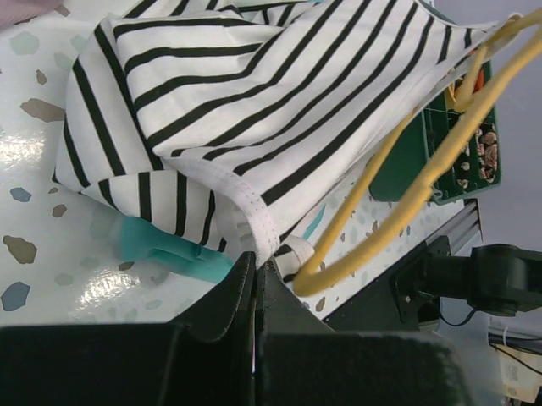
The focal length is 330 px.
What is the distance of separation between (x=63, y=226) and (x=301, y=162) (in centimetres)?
14.9

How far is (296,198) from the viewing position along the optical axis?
0.494ft

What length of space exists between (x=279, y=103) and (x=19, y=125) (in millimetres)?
151

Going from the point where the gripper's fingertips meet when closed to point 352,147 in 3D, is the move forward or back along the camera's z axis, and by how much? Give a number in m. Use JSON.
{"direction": "forward", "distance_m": 0.031}

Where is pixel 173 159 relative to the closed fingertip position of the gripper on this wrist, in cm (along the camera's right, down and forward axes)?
(-4.2, -4.7, 1.1)

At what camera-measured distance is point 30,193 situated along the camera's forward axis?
0.19 meters

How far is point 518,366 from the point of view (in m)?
0.73

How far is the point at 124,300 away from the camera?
0.721 ft

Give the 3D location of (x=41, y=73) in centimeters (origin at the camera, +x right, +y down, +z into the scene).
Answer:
(-14.0, -7.9, 19.4)

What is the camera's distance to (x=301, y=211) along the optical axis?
0.503 feet

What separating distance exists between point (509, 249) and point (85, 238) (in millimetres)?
470

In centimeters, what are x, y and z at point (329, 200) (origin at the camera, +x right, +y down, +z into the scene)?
(6.0, -0.6, 36.9)

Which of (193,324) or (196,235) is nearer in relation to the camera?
(193,324)

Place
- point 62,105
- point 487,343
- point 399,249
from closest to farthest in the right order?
point 62,105, point 399,249, point 487,343

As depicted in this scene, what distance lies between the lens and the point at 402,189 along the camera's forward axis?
0.39 metres

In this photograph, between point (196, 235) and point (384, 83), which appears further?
point (384, 83)

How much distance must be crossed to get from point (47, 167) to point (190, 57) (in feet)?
0.35

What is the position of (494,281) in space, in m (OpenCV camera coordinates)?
(0.274, 0.095, 0.410)

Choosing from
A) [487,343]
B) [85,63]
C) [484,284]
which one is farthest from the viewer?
[487,343]

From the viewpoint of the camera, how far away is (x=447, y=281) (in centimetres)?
46.8

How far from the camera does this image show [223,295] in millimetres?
93

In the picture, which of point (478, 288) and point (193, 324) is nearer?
point (193, 324)

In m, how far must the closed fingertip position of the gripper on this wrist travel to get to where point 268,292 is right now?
0.05

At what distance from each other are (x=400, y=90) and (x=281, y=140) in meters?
0.09

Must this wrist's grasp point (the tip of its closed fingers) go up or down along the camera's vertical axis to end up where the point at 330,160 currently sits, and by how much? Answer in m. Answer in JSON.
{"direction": "up", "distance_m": 0.048}

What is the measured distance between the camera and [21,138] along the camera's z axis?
187 millimetres

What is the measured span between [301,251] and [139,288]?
13.1 cm
